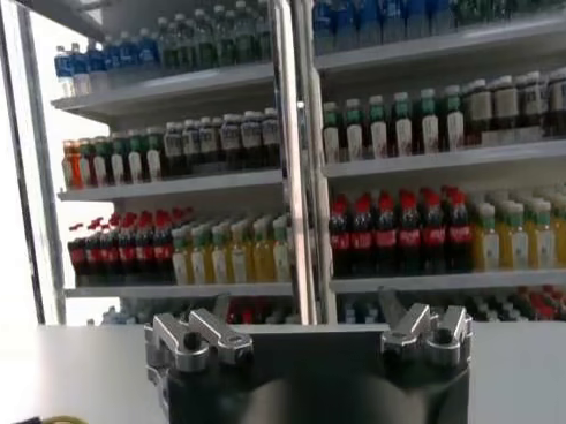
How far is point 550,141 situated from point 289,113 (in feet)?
2.317

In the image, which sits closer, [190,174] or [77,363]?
[77,363]

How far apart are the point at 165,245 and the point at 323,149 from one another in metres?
0.629

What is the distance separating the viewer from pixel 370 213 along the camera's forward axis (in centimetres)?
117.4

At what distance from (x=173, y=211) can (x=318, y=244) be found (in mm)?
695

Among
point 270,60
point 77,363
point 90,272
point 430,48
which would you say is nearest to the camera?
point 77,363

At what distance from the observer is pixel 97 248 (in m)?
1.388

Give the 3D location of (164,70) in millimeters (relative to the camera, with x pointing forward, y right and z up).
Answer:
(1356, -415, 494)

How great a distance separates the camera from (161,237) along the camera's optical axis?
52.14 inches

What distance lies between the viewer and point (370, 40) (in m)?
1.183

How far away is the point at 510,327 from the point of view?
0.566 m

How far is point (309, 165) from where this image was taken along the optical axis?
3.712ft

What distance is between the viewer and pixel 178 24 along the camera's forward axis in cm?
132.2

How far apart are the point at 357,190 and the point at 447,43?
57.2 centimetres

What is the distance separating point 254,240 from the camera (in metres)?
1.278

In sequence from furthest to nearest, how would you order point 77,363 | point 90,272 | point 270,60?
1. point 90,272
2. point 270,60
3. point 77,363

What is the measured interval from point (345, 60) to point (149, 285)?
3.198 feet

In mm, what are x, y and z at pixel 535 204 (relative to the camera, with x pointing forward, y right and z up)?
(1032, 701, 21)

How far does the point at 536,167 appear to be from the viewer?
4.302 ft

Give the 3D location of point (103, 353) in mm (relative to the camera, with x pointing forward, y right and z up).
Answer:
(639, -298, -234)

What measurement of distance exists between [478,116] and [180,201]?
115.2cm

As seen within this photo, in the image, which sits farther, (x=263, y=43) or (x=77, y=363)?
(x=263, y=43)

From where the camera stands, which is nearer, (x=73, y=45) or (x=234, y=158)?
(x=234, y=158)
